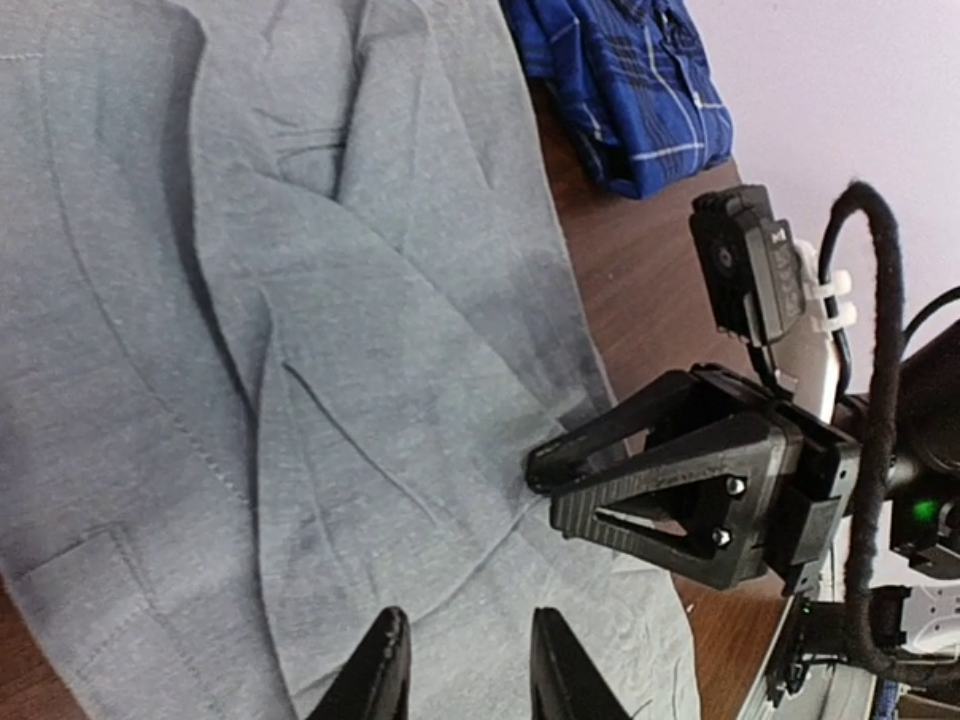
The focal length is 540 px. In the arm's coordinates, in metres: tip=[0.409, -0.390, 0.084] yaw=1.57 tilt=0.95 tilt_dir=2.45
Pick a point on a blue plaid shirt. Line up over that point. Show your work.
Blue plaid shirt: at (601, 27)
Going straight down, the gripper lands at: (322, 582)
Gap right in the image ≈ 0.130 m
Gap up in the image ≈ 0.283 m
Image right, in the arm's axes = (cos(yaw), sin(yaw)) = (cos(1.57), sin(1.57)) = (0.001, 1.000)
Image up, in the arm's axes = (-sin(yaw), cos(yaw)) = (-1.000, 0.001)
Move = gap right * image right + gap up * image up = 0.130 * (0.001, 1.000) + 0.283 * (-1.000, 0.001) = (-0.283, 0.130) m
New position = tip + move = (0.409, -0.390) + (-0.283, 0.130) = (0.126, -0.260) m
Distance to move = sqrt((-0.283)^2 + 0.130^2) = 0.311 m
Already lined up (within 0.02 m)? 0.311 >= 0.02, so no
